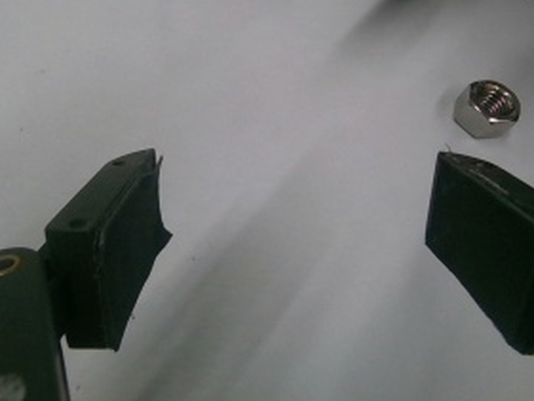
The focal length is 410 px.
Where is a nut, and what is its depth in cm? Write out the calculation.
Pixel: (489, 105)
Endpoints: (465, 131), (508, 88)
Apparent size = √((508 - 465)² + (131 - 88)²) = 61 px
Actual size ≈ 2.3 cm
Depth = focal length · actual size / apparent size = 410 · 2.3 / 61 = 15.5 cm
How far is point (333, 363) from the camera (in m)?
0.124
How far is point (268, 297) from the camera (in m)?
0.131
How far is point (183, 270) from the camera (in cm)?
13.2
